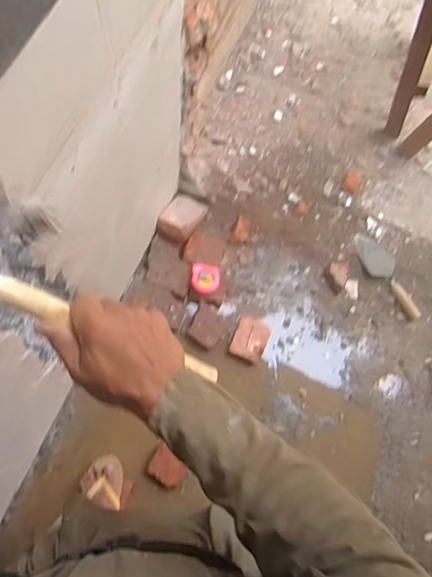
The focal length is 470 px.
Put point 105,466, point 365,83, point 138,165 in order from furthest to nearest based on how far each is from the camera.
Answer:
point 365,83
point 105,466
point 138,165

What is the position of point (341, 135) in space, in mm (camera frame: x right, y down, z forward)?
(435, -531, 1611)

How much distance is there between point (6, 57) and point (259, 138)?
3.922 ft

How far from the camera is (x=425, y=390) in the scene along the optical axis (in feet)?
4.718

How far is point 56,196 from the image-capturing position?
701 millimetres

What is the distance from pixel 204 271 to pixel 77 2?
0.930m

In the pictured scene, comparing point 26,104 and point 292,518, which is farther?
point 26,104

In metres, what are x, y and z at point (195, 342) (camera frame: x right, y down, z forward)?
(-0.061, 0.161, 1.406)

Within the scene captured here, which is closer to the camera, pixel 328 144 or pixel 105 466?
pixel 105 466

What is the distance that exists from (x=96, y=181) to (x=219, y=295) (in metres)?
0.693

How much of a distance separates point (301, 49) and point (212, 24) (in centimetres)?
85.0

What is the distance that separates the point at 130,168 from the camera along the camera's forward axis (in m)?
0.958

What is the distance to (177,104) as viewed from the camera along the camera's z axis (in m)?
1.075

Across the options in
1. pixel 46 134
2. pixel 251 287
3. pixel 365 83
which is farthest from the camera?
pixel 365 83

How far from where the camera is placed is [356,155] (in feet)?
5.197

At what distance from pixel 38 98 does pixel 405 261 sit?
1.283 m

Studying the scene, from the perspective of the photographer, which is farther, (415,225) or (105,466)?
(415,225)

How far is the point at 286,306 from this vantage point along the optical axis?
1.462 meters

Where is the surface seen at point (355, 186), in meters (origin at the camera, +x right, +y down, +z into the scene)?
(0.456, -0.334, 1.523)

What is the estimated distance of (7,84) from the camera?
1.571 feet

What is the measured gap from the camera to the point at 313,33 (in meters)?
1.715

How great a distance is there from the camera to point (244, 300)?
1.450 m

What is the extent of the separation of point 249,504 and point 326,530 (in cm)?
5.9
